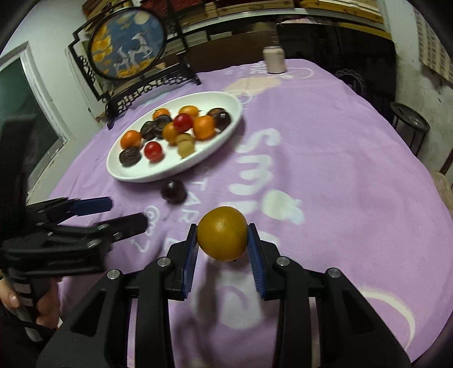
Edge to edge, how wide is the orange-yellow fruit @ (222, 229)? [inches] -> 1.3 inches.
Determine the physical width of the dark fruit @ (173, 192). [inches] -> 1.2 inches.
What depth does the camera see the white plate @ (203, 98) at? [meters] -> 0.338 meters.
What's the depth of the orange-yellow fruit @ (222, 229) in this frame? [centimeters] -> 10.2 centimeters.
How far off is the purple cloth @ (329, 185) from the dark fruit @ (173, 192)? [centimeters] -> 16.8 centimeters.
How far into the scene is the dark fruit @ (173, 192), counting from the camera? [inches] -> 7.5 inches.
